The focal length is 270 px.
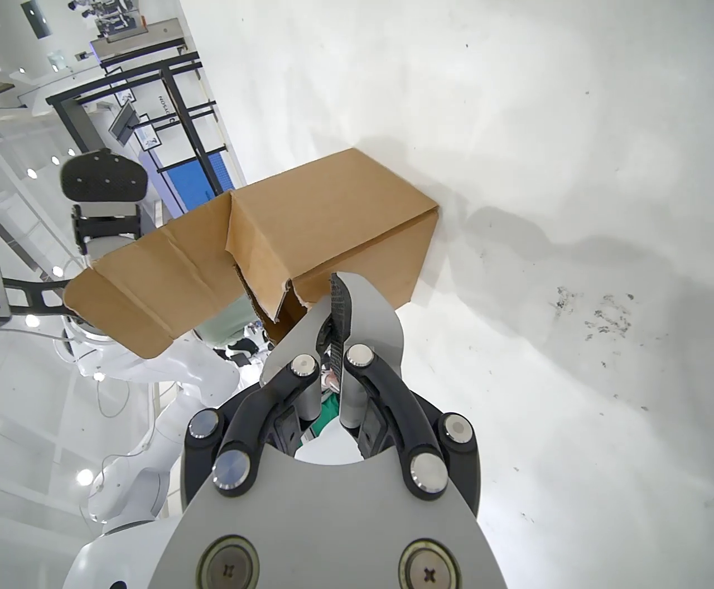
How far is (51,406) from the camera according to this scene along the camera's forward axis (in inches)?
141.79

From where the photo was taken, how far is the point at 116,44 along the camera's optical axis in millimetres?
2737

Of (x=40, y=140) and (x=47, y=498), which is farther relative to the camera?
(x=40, y=140)

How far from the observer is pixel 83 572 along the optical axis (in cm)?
34.1

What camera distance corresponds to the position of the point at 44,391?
11.646ft

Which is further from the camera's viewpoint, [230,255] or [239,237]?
[230,255]

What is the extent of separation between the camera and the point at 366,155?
0.526ft

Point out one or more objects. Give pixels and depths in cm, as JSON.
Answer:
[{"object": "carton", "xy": [335, 223], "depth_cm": 12.7}]

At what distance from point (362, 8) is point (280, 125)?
0.594 feet

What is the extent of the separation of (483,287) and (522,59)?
8.9cm

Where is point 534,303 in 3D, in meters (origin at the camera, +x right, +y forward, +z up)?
(0.081, 0.105, -0.004)

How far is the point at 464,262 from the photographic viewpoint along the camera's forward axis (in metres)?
0.13

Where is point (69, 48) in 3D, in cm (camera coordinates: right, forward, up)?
(-378.0, 343.2, 356.6)

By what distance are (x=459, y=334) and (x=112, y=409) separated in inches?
215.73

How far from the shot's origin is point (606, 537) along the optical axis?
0.12 m

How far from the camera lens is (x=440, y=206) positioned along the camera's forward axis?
127 millimetres

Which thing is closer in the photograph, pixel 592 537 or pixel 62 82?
pixel 592 537

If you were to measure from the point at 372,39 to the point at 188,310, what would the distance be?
0.19 m
